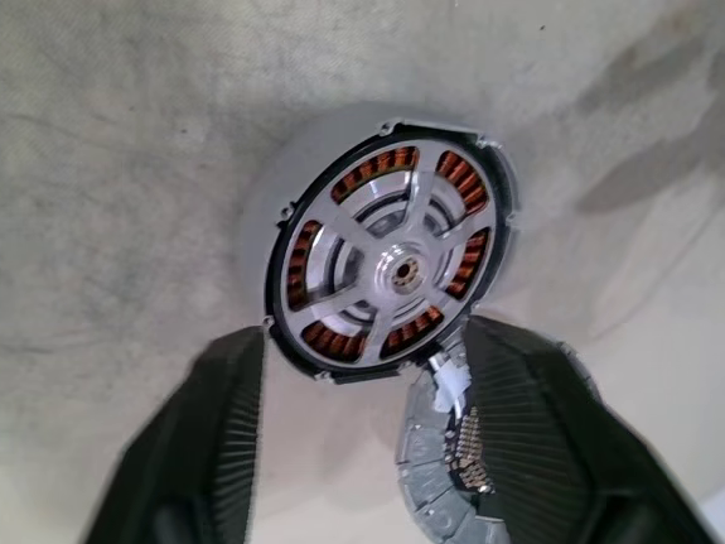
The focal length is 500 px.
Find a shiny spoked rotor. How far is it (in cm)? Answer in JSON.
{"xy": [383, 258], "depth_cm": 14.5}
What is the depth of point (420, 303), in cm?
15.8
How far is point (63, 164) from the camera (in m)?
0.13
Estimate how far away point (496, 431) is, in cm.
8.6
